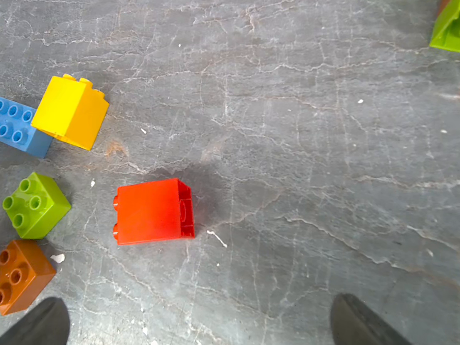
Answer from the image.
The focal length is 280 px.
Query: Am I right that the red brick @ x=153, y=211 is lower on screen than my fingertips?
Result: No.
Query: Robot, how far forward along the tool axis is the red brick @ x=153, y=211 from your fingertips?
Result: It's 6.6 centimeters.
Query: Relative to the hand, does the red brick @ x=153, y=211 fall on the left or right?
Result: Left.
